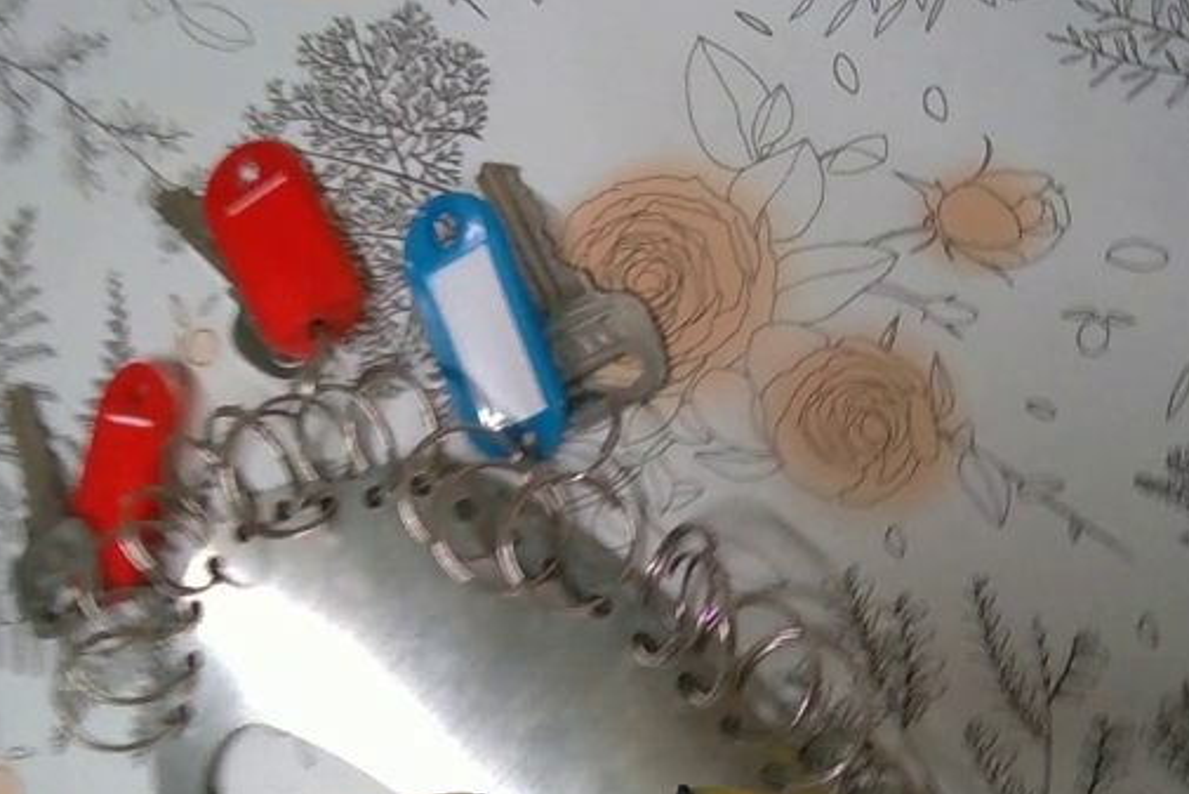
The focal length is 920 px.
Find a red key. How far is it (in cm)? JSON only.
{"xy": [279, 241], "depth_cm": 17.4}
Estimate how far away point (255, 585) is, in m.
0.17
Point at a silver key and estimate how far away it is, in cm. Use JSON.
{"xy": [55, 566], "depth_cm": 18.1}
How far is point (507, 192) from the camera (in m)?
0.17
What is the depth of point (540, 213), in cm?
16.6
